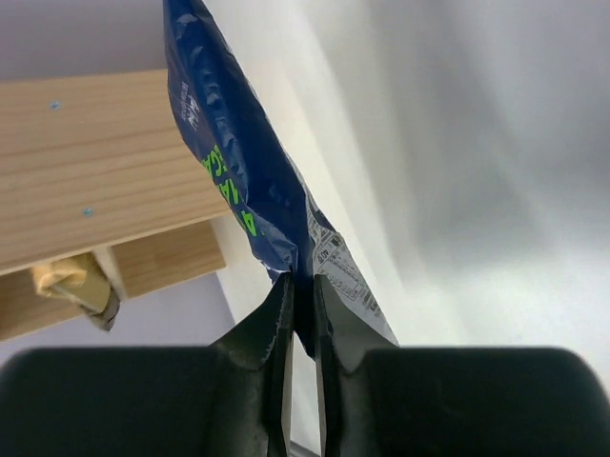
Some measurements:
Input: Camera-to-spot at pixel x=420, y=217 range? Use millimeters.
Output: about 264 millimetres
Input: From where the camera is, is the spot at pixel x=46, y=63 the more distant one compared to the spot at pixel x=304, y=32?
Output: yes
Input: Which is the more faraway one, the spot at pixel x=408, y=195 or the spot at pixel x=513, y=192?
Output: the spot at pixel x=408, y=195
Input: Which one is less deep in the scene, the spot at pixel x=301, y=153 or the spot at pixel x=479, y=220?
Output: the spot at pixel x=479, y=220
Input: how far is it the spot at pixel x=304, y=32 to the spot at pixel x=408, y=195
Use millimeters.
Output: about 174 millimetres
